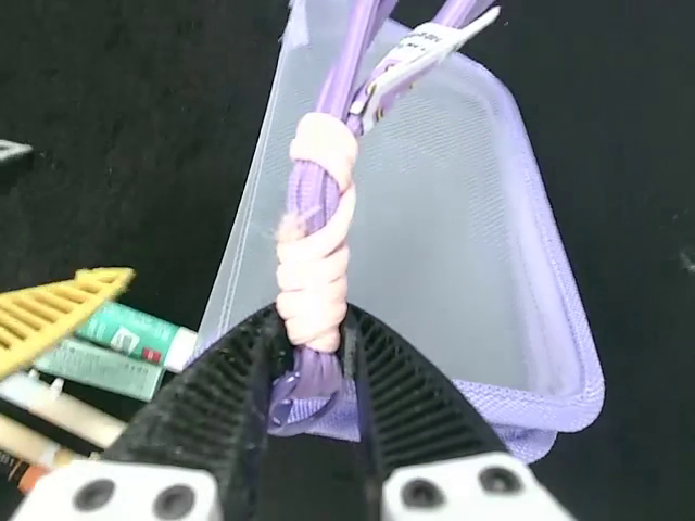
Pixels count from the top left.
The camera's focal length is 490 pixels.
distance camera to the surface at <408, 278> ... 25 cm.
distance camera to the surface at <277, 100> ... 27 cm.
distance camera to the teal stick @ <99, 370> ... 24 cm.
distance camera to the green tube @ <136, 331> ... 24 cm.
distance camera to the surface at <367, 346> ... 11 cm.
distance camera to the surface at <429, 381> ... 10 cm.
